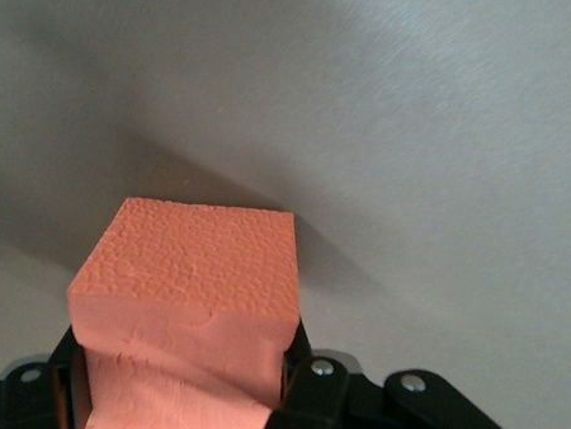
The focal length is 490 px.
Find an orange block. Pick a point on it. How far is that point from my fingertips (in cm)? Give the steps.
Where the fingertips would meet: pixel (190, 335), depth ≈ 16.4 cm
Orange block: pixel (184, 295), depth ≈ 12.6 cm
Forward = object depth − fingertip depth = 12.6 − 16.4 = -3.8 cm
Right of the fingertips ≈ 0.1 cm
Down from the fingertips ≈ -2.4 cm
Distance = √(forward² + right² + down²) = √((-3.8)² + 0.1² + (-2.4)²) = 4.5 cm
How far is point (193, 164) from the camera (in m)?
0.167
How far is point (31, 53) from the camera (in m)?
0.160
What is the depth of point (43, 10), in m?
0.156
